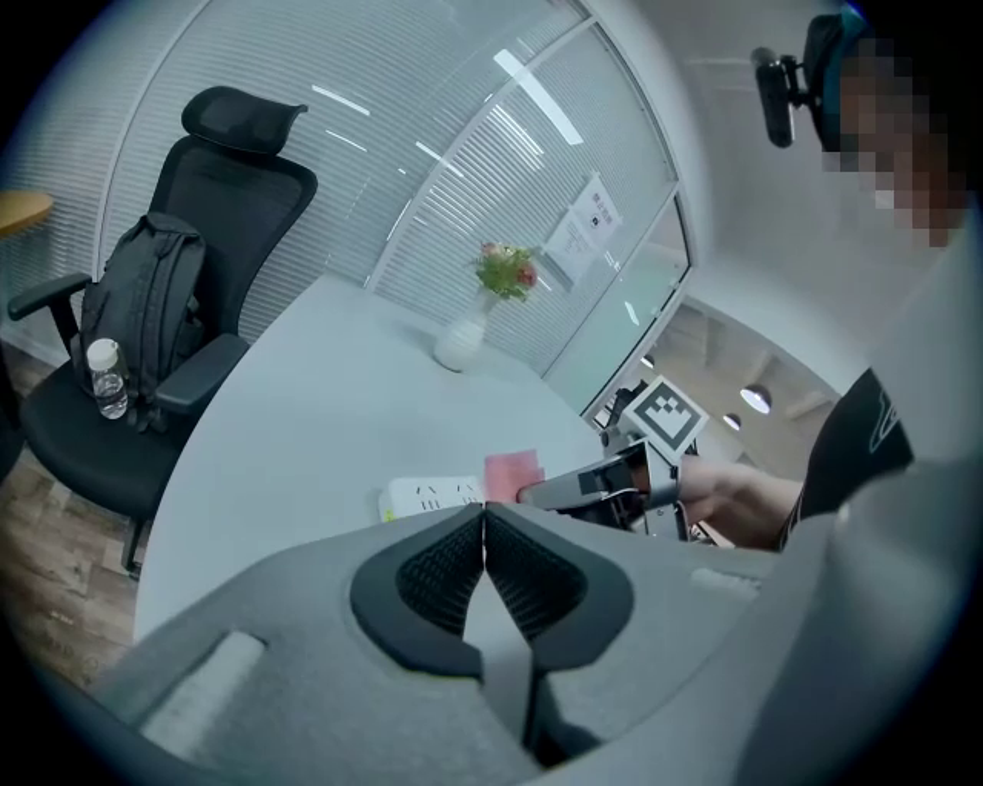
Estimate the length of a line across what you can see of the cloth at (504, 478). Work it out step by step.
Physical size ~ 6.1 cm
Endpoints: (482, 481), (543, 474)
Apparent size = sqrt((543 - 482)**2 + (481 - 474)**2) = 61 px
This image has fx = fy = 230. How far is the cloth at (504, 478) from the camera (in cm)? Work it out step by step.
Distance = focal length * physical size / apparent size = 230 * 6.1 / 61 = 23.0 cm
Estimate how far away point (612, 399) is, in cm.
238.4
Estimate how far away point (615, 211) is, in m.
1.046
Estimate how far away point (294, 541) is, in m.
0.110
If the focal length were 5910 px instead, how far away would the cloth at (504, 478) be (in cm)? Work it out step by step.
Distance = focal length * physical size / apparent size = 5910 * 6.1 / 61 = 591.0 cm
